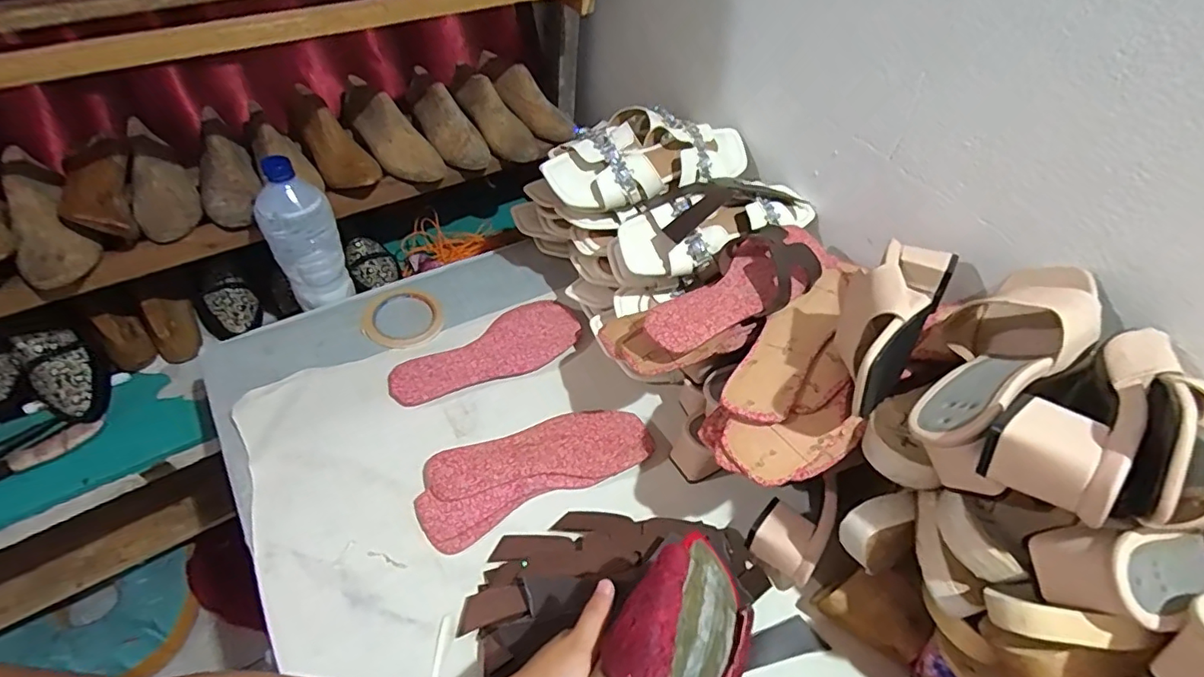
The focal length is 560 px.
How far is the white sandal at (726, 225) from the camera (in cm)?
64.4
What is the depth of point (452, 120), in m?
0.870
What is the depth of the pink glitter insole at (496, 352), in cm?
69.7
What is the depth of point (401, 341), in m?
0.726
